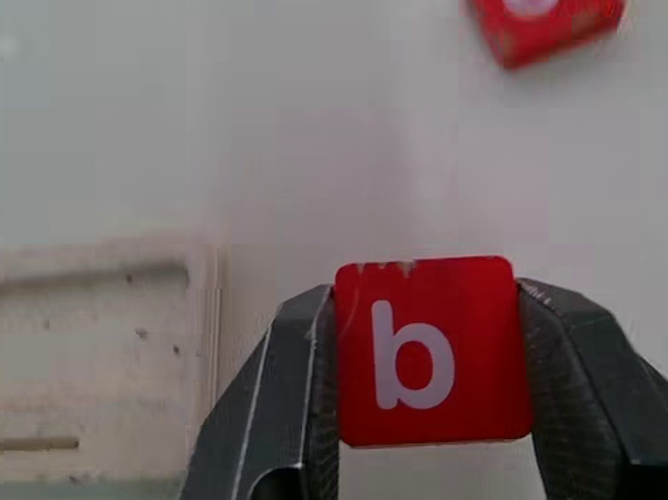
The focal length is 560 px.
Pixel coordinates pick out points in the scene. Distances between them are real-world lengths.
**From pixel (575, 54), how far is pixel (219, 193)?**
approx 10 centimetres

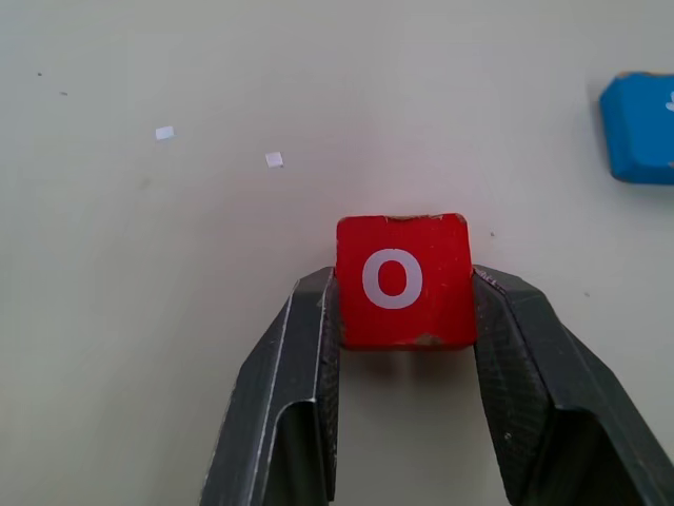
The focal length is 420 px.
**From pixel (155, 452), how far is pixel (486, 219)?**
approx 10 centimetres

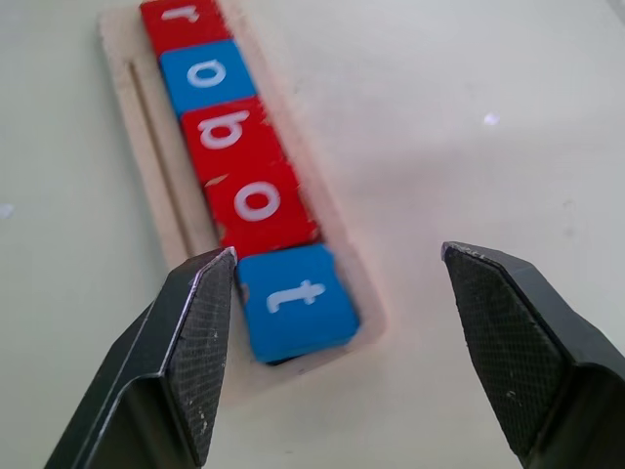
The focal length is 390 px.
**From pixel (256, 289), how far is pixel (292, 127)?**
approx 7 centimetres

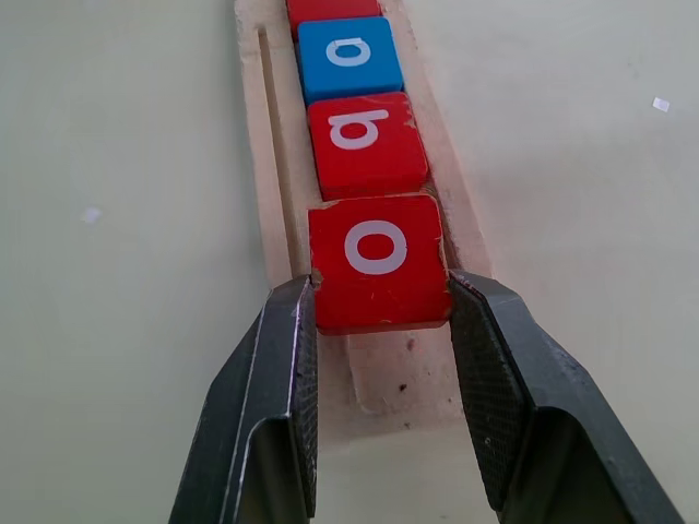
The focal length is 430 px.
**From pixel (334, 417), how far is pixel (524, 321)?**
approx 6 centimetres

